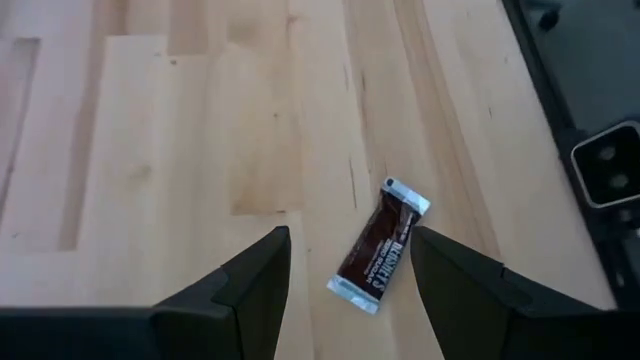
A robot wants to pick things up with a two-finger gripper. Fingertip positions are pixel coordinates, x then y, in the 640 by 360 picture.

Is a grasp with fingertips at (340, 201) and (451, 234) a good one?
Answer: Yes

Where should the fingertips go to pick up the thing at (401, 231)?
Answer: [[345, 222], [416, 263]]

